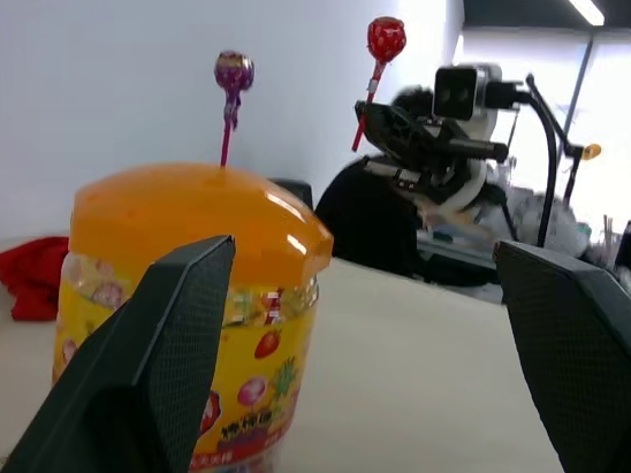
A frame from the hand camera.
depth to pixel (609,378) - 6.3 centimeters.
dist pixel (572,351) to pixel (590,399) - 0.7 centimeters.
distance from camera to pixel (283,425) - 25.3 centimeters.
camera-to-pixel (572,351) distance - 7.0 centimeters.
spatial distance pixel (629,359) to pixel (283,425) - 22.0 centimeters.
